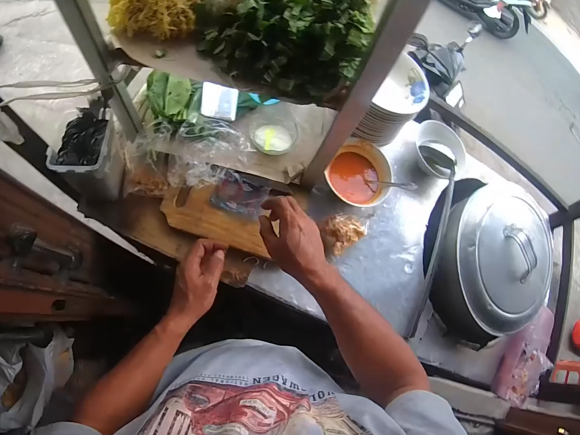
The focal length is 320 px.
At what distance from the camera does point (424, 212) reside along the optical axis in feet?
2.414

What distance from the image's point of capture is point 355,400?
1.233 ft

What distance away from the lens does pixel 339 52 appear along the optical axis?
372 mm

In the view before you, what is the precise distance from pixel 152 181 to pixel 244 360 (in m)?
0.396

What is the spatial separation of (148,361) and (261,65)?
43.2 centimetres

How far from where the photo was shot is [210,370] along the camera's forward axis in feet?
1.322

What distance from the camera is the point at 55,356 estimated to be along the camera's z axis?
0.466 meters

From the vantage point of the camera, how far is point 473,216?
0.648 metres

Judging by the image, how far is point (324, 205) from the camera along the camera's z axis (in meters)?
0.730

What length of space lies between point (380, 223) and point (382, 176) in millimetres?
104

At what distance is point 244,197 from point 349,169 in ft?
0.780

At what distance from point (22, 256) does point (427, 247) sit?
734 millimetres

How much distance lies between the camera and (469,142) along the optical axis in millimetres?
2432

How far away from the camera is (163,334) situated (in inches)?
16.35

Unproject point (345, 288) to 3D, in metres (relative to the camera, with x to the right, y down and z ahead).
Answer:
(0.084, 0.102, 0.464)

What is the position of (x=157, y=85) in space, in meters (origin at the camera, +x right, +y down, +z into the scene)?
(-0.261, -0.278, 0.590)

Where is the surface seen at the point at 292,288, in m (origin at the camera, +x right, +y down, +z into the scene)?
(0.008, 0.138, 0.631)

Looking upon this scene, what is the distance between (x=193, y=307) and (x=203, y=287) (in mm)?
35
